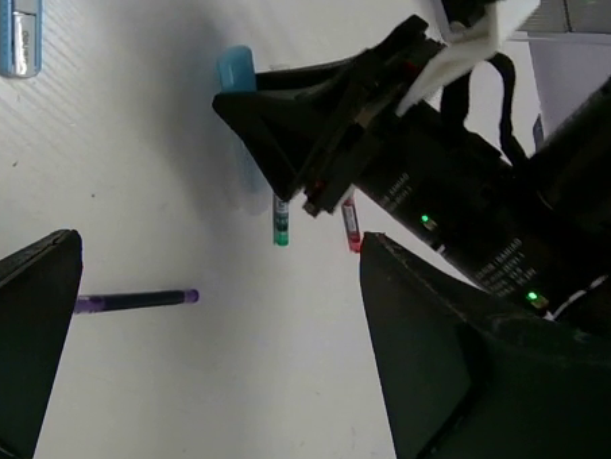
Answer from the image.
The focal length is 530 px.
> Determine the left-right offset of the glossy blue pen near (236, 69) from the fingertips. (in mm) Tell me briefly.
About 4 mm to the right.
> Determine the left-right offset of the thin purple pen near (131, 297) from the fingertips. (in mm) Tell me briefly.
About 61 mm to the left.
> How far in front of the tool tip does the glossy blue pen near (236, 69) sit along the tool axis, ignoring sideways offset, in mm? Tell me briefly.
Still 172 mm.
> How far forward must the end effector still travel before its fingertips draw level with the thin purple pen near (131, 297), in mm? Tell me briefly.
Looks like 73 mm.
